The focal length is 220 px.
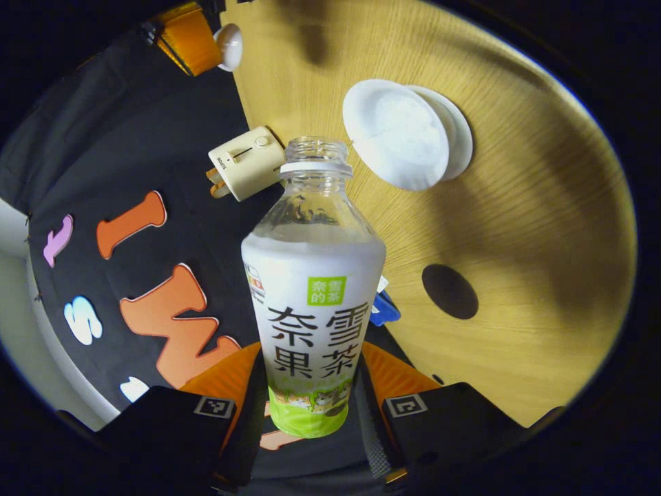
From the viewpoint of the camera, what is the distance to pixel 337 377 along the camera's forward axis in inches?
3.68

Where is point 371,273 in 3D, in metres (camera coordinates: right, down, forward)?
(0.016, 0.011, 0.082)

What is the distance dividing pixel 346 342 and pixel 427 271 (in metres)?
0.231

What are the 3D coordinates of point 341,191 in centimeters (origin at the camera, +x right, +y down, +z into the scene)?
(0.5, -2.8, 9.4)

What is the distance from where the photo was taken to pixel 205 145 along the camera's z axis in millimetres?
442

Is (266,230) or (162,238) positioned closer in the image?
(266,230)

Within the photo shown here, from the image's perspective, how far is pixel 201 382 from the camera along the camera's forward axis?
7.4 cm

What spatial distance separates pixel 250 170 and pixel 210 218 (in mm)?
190

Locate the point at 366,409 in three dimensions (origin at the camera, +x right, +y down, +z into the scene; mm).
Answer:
(18, 78, 69)

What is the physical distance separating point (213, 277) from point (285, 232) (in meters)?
0.545

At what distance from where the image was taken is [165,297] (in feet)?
1.439

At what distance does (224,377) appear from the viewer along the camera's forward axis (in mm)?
83

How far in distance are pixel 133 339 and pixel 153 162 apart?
0.559m

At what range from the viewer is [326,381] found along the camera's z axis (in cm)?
9.1

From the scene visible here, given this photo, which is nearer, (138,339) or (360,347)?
(360,347)

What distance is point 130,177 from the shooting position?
34.9 centimetres

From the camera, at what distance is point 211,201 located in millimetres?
496

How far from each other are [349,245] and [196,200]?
0.541m

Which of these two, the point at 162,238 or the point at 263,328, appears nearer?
the point at 263,328

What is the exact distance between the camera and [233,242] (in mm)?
547

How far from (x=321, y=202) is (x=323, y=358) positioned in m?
0.076

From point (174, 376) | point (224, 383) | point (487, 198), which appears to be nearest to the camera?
point (224, 383)

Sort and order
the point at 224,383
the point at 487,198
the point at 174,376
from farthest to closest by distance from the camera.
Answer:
the point at 174,376 → the point at 487,198 → the point at 224,383
